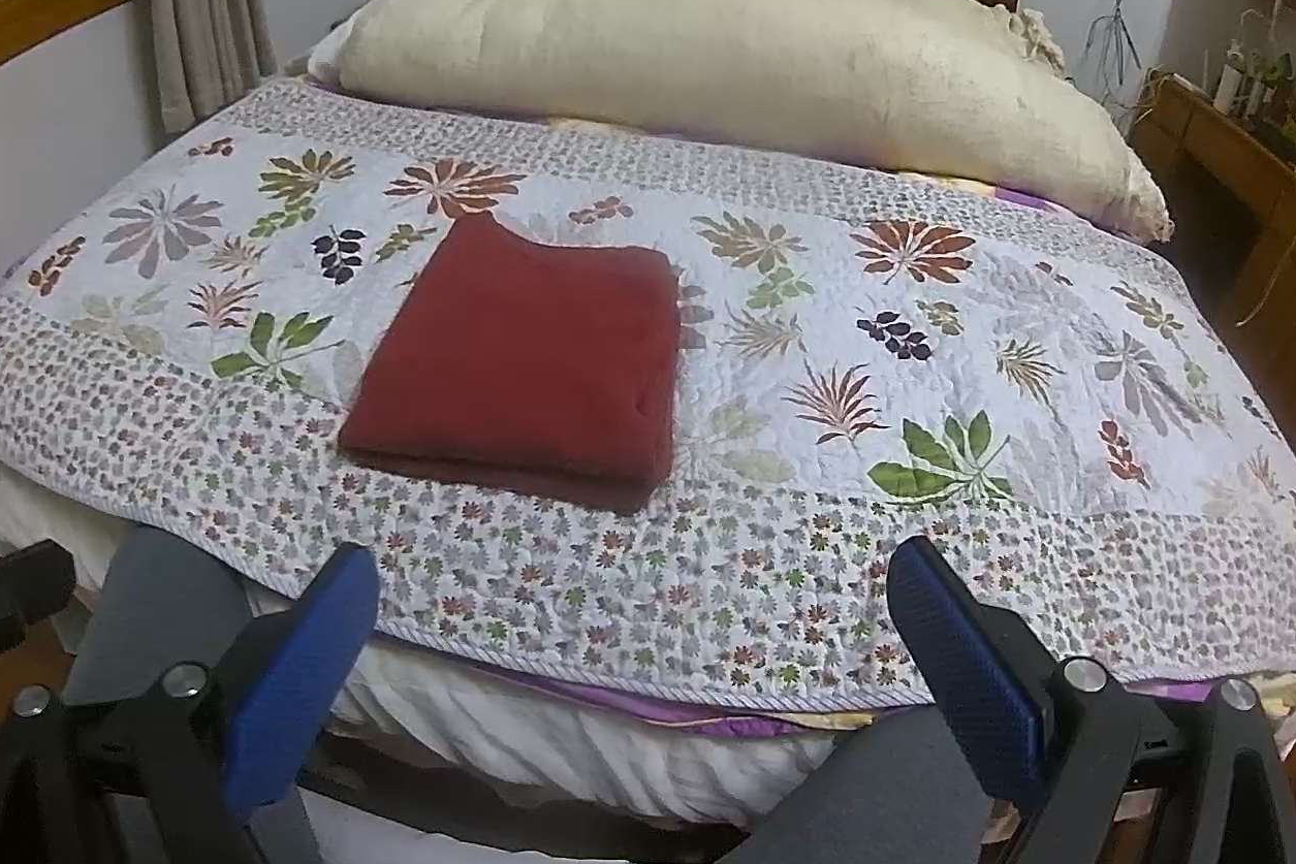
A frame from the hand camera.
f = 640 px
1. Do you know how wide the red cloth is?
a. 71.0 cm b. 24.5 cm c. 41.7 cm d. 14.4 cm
b.
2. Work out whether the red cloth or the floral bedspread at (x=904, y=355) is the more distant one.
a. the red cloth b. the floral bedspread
b.
